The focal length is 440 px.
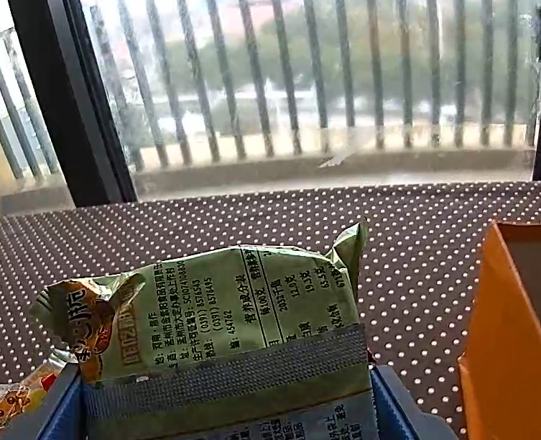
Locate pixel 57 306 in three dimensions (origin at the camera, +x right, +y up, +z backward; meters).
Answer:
(-0.055, -0.022, -0.103)

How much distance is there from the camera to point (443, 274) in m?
0.347

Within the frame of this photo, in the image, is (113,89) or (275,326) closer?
(275,326)

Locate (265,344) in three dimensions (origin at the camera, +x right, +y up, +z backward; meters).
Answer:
(-0.001, -0.028, -0.099)

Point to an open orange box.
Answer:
[512, 382]

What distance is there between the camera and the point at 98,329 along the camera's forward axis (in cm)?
10.0

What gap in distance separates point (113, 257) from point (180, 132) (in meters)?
0.298

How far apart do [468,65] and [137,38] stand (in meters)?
0.474

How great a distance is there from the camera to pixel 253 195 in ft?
1.606

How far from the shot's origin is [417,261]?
36.4cm

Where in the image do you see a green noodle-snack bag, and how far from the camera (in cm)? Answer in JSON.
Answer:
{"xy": [232, 397], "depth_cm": 9.4}

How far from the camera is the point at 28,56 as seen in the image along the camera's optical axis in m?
0.530

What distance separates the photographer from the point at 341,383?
9.6cm

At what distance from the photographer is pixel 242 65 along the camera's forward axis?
0.604 metres

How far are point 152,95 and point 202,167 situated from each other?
139 millimetres

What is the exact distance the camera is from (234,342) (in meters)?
0.099

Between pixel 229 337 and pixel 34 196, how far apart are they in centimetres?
243.7

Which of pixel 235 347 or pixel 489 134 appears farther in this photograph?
pixel 489 134
